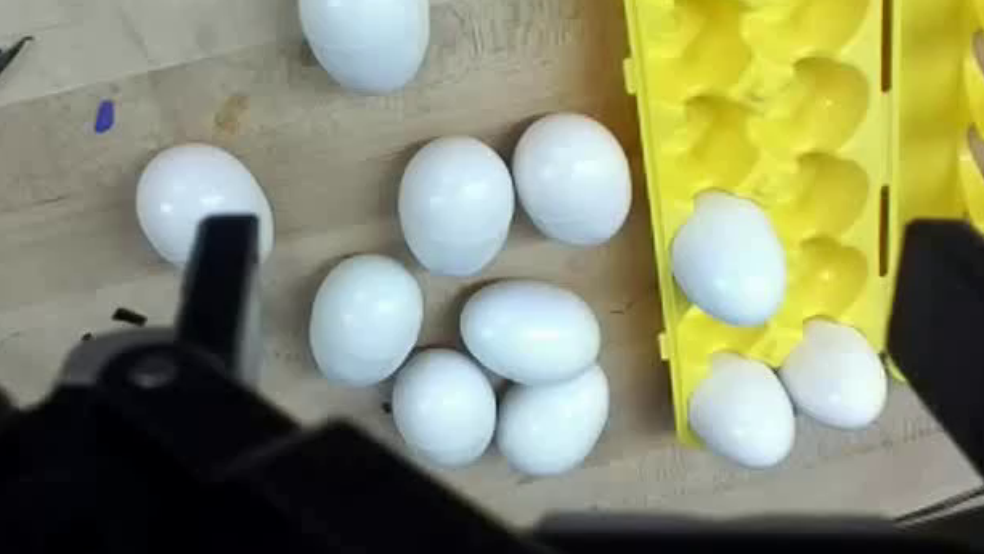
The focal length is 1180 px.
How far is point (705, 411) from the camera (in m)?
0.530
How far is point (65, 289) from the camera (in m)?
0.482
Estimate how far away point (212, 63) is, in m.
0.442
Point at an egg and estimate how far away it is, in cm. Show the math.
Pixel: (833, 374)
Opposite edges: (795, 349), (884, 407)
Apparent span = sqrt((884 - 795)^2 + (407 - 349)^2) = 106 px
Real span ≈ 4.6 cm
Distance = focal length * real span / apparent span = 1180 * 4.6 / 106 = 51.2 cm
